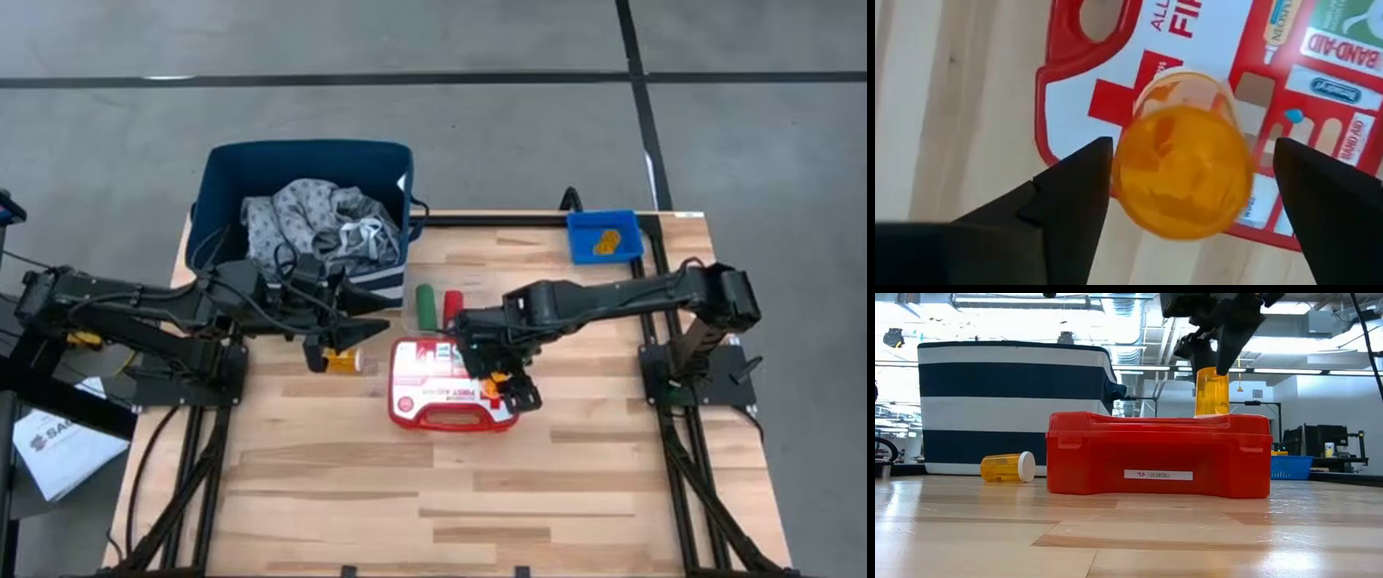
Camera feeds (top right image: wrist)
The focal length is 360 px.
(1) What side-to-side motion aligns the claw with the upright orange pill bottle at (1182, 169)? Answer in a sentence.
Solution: In the left-right direction, the upright orange pill bottle at (1182, 169) is displaced from the claw by 0.5 cm left.
